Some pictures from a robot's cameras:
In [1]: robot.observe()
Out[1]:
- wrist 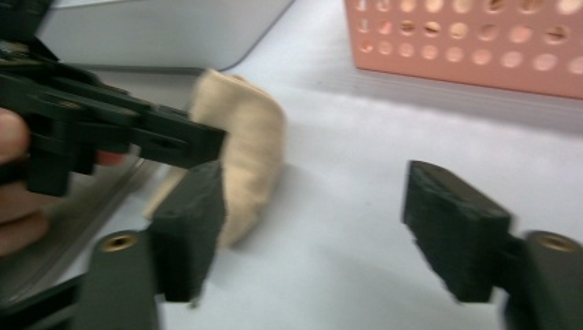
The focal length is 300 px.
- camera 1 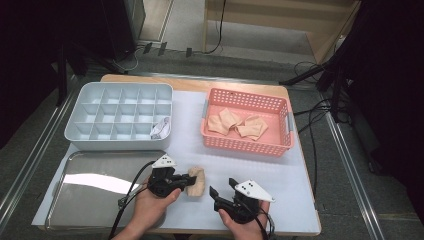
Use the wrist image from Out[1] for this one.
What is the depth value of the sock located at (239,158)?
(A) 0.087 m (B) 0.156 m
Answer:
B
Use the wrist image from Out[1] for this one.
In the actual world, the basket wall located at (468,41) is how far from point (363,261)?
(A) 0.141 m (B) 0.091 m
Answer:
A
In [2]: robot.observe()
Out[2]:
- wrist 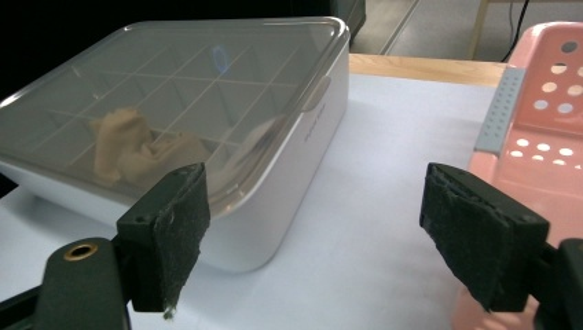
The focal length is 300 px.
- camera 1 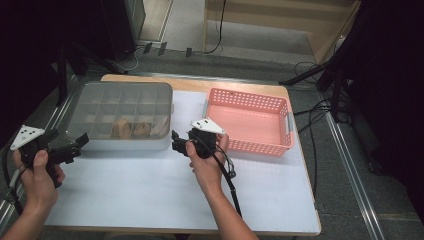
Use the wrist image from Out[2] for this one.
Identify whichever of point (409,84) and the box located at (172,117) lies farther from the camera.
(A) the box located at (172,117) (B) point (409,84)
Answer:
B
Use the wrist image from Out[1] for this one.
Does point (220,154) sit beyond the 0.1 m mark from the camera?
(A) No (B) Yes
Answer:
B
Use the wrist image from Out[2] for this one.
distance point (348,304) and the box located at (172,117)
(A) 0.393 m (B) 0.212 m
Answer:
B
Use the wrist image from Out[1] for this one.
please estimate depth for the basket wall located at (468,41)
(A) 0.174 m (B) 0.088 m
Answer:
A
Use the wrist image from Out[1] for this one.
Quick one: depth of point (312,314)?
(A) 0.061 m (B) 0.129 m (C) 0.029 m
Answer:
B
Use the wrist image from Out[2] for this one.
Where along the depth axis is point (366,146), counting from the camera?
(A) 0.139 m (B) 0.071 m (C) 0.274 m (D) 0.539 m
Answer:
C
